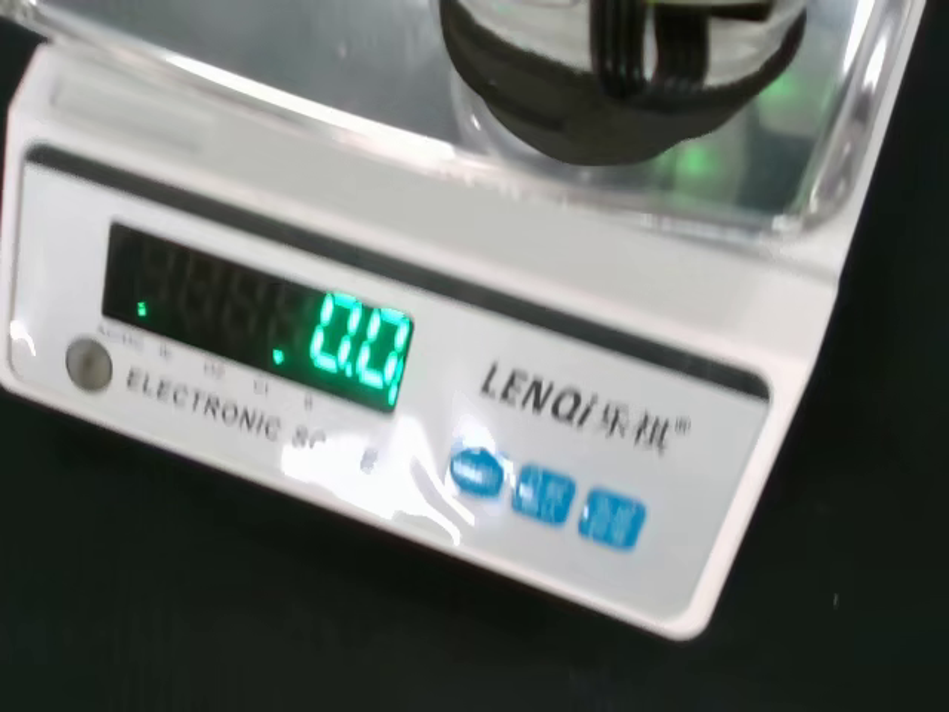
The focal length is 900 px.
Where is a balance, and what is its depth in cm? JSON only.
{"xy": [318, 263], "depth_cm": 19.8}
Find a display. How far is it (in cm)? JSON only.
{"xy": [331, 341], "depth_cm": 20.3}
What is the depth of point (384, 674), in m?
0.23
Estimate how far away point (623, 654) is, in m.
0.23
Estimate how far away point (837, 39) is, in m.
0.18
